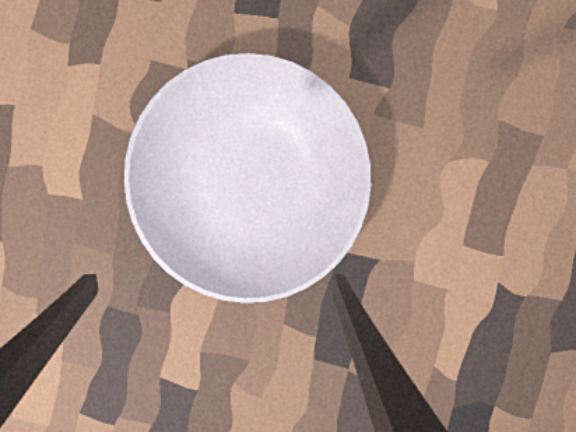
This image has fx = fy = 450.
Let me know the depth of pixel 232,319. (Unit: inches) Number only. -> 12.7
So how far away from us is the bowl at 248,178 in this picture? (Unit: inches) Number only. -> 12.2
How far does pixel 232,319 sit from the bowl at 248,178? (Unit: inches) Number only. -> 4.1
i need the depth for pixel 210,366
(Unit: inches) Number only. -> 12.8
What's the depth to pixel 544,108? (Unit: inches) Number only. -> 12.3
